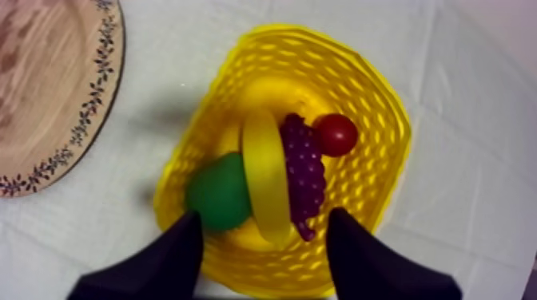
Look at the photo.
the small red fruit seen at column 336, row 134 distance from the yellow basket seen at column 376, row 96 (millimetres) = 58
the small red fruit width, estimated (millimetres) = 42
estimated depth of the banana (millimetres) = 260
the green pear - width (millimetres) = 56
